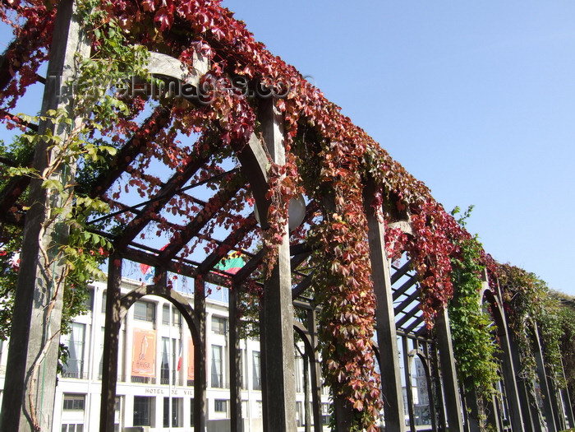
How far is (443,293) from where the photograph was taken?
6.99 m

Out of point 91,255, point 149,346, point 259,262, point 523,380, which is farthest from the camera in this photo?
point 149,346

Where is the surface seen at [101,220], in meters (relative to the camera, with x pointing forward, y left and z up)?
(6.27, 2.38, -0.05)

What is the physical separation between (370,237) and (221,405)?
97.5ft

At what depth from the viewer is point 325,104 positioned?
4816 millimetres

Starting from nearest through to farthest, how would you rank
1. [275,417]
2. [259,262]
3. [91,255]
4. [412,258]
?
[91,255] → [275,417] → [412,258] → [259,262]

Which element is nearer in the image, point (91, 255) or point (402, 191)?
point (91, 255)

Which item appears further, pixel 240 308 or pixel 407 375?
pixel 407 375

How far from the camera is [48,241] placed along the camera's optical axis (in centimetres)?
244

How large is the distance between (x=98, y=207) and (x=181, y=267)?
528 cm

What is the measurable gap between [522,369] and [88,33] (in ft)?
40.5

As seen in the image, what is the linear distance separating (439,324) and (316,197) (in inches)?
136

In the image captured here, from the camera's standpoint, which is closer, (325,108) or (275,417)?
(275,417)

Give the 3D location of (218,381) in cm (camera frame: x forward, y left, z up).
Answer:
(3262, 456, -1097)

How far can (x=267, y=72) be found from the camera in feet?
13.4

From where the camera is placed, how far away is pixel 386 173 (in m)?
5.79

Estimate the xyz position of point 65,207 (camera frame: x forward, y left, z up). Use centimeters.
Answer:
(248, 112, 4)

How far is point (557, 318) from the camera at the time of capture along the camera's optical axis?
1362 centimetres

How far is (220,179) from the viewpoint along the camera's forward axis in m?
6.14

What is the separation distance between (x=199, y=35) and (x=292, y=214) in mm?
1653

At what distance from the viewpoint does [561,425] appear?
44.7 ft

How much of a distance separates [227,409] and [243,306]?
83.7ft

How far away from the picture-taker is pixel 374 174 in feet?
18.5
